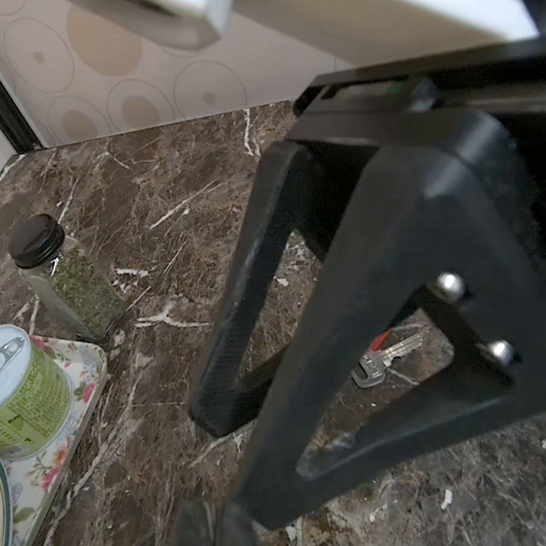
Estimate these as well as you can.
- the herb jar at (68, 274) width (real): 0.05 m
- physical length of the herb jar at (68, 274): 0.11 m
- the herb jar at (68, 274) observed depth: 0.38 m
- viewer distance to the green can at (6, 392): 0.33 m
